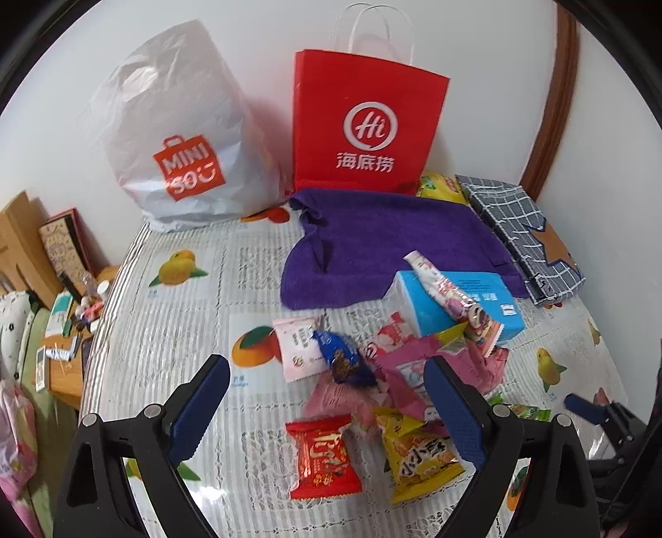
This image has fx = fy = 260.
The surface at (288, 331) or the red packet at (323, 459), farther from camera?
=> The surface at (288, 331) is further away.
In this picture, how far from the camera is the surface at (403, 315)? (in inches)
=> 10 inches or so.
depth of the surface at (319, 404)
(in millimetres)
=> Roughly 200 millimetres.
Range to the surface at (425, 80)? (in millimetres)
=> The depth is 264 millimetres.
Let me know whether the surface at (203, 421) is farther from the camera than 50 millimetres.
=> Yes
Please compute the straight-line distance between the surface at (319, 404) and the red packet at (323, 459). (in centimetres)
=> Around 5 centimetres.
